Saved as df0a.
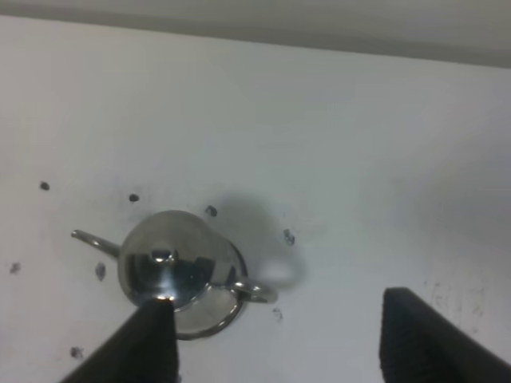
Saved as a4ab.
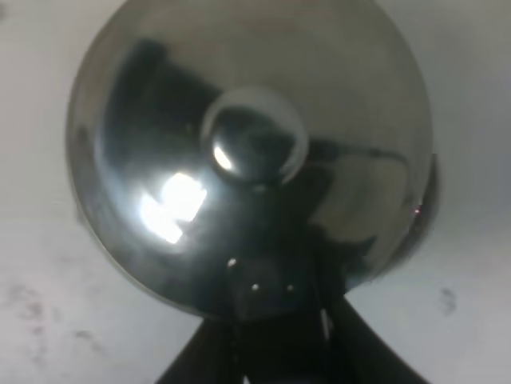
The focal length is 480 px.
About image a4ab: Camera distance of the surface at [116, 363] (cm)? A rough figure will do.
approximately 23cm

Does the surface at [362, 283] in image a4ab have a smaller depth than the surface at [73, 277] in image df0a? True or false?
true

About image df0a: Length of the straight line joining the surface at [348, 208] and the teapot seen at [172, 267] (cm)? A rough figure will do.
approximately 18cm

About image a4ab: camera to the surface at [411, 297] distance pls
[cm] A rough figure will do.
approximately 23cm

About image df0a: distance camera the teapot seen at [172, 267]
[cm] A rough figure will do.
approximately 32cm

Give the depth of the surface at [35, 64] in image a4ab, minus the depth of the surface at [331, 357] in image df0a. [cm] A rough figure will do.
-16cm

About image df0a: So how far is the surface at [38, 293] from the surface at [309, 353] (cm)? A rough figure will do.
approximately 24cm

